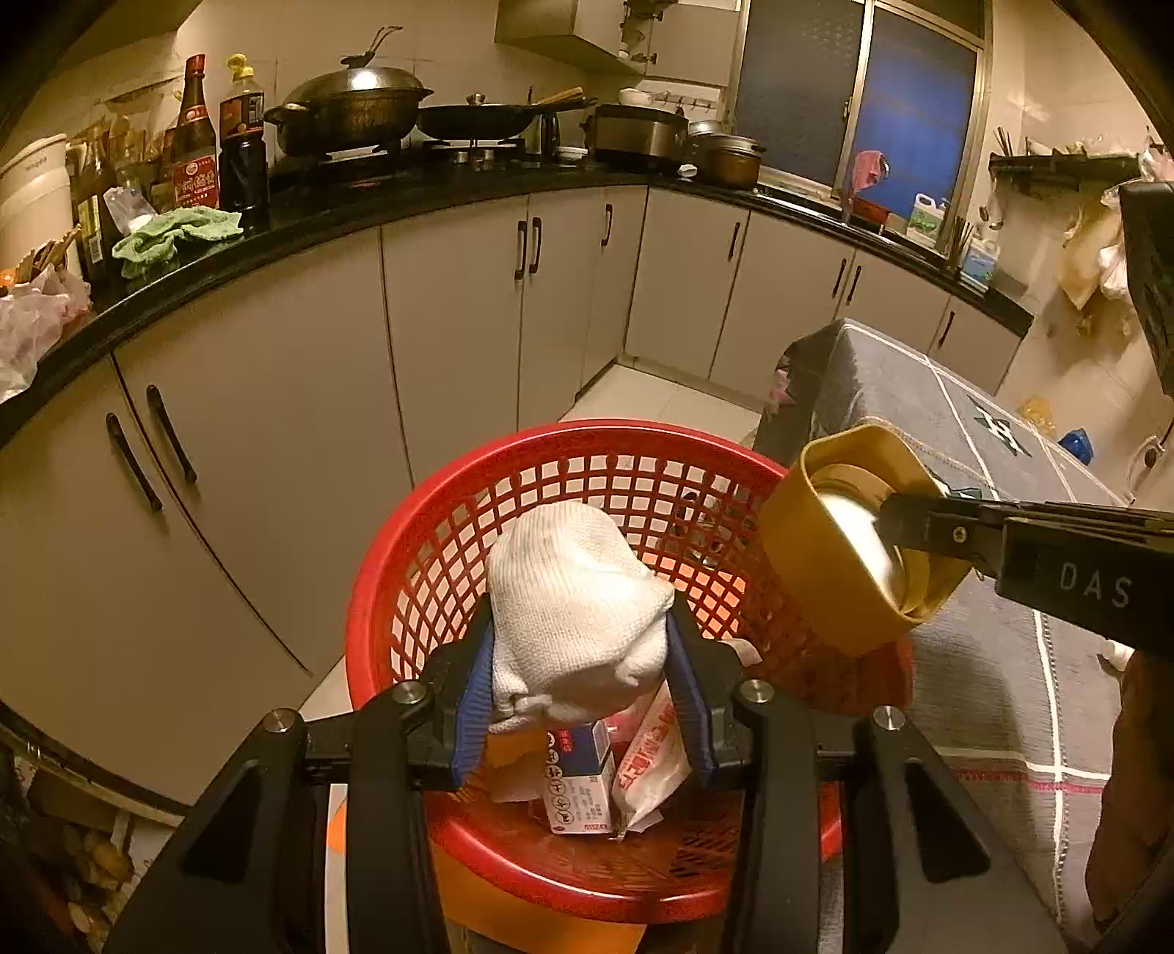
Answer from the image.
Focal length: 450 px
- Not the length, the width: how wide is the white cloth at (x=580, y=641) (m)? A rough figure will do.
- about 0.04 m
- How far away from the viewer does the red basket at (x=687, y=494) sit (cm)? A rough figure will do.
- about 24 cm
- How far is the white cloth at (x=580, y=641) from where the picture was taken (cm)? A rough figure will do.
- about 9 cm
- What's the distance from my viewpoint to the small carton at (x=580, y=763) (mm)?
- about 194 mm
